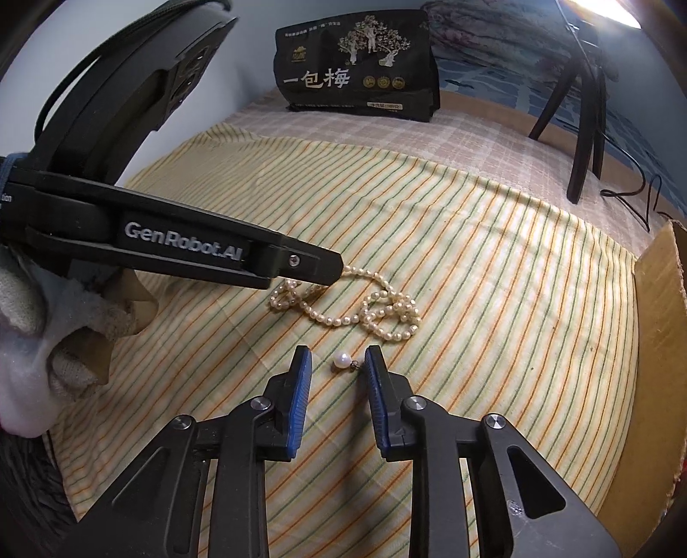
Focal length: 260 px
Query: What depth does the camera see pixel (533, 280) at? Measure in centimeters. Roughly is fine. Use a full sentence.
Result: Along the camera's viewing axis, pixel (533, 280) is 13 cm out.
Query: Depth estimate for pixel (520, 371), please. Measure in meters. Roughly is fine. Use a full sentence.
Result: The depth of pixel (520, 371) is 0.11 m.
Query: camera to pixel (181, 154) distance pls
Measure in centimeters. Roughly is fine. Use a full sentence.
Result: The z-distance from the camera to pixel (181, 154) is 33 cm.
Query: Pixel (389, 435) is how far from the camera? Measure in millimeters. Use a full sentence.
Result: Pixel (389, 435) is at a depth of 66 mm.
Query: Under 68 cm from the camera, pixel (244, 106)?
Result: Yep
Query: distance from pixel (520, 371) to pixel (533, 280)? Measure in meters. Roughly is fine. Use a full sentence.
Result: In the real scene, pixel (520, 371) and pixel (533, 280) are separated by 0.06 m, point to point.
